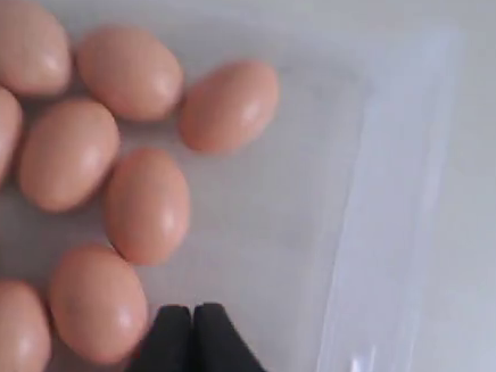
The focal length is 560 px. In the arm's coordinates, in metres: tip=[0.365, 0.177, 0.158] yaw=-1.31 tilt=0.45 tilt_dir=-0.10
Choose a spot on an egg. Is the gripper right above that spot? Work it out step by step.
Egg: at (97, 304)
Where the gripper would land: (131, 284)
Offset right in the image ≈ -0.014 m
Offset up in the image ≈ -0.008 m
Image right, in the arm's axes = (cos(yaw), sin(yaw)) = (cos(-1.31), sin(-1.31)) = (0.258, -0.966)
Image up, in the arm's axes = (-sin(yaw), cos(yaw)) = (0.966, 0.258)
Move = offset right * image right + offset up * image up = -0.014 * (0.258, -0.966) + (-0.008) * (0.966, 0.258) = (-0.011, 0.011) m
Goal = tip + move = (0.365, 0.177) + (-0.011, 0.011) = (0.354, 0.188) m
Length of the move = sqrt((-0.011)^2 + 0.011^2) = 0.016 m
Lined up (within 0.02 m)? 0.016 < 0.02, so yes
